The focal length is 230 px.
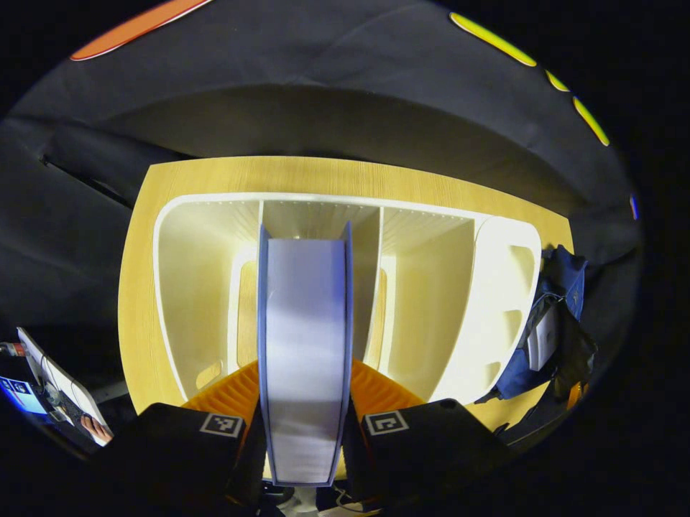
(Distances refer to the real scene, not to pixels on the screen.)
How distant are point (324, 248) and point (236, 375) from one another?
91 millimetres

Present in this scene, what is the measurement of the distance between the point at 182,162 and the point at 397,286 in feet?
1.40

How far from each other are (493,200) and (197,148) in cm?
54.3

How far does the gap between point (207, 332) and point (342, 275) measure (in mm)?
194

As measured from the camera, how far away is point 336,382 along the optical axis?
3.47 inches

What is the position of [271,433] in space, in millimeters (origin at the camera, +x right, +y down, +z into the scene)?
(-30, 96, 76)

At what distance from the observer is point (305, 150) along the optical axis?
0.998 ft

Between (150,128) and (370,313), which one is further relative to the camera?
(150,128)

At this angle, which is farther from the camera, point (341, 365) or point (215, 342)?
point (215, 342)

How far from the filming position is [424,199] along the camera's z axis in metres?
0.35

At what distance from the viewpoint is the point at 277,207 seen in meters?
0.14

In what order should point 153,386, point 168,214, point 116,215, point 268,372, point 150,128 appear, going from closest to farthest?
1. point 268,372
2. point 168,214
3. point 150,128
4. point 153,386
5. point 116,215

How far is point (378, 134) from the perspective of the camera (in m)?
0.25

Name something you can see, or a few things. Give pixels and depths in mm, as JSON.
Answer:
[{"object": "white bookshelf", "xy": [499, 302], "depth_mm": 171}]

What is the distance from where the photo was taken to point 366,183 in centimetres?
34.1

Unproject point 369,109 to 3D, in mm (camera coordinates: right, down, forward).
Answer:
(36, -185, 204)

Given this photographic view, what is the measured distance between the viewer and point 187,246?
15.7cm

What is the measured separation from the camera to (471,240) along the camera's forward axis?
15.9 cm
